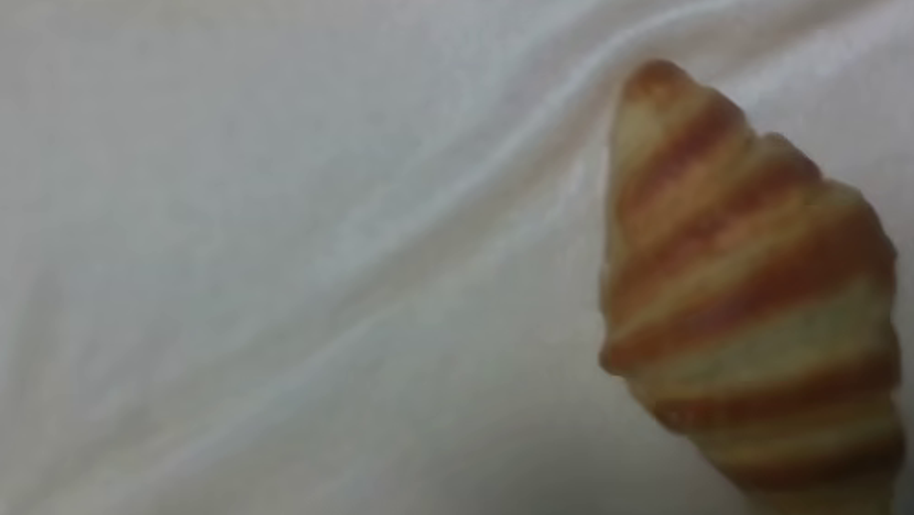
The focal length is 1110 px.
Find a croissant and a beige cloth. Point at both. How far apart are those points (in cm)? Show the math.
Croissant: pixel (748, 270), depth: about 29.1 cm
Beige cloth: pixel (220, 197), depth: about 32.0 cm
Difference across the image: about 14.5 cm
Depth difference = 32.0 - 29.1 = 2.9 cm
Distance = sqrt(difference across the image^2 + depth difference^2) = sqrt(14.5^2 + 2.9^2) = 14.8 cm
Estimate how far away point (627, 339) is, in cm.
31.2
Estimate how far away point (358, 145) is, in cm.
32.5
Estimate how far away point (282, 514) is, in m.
0.325
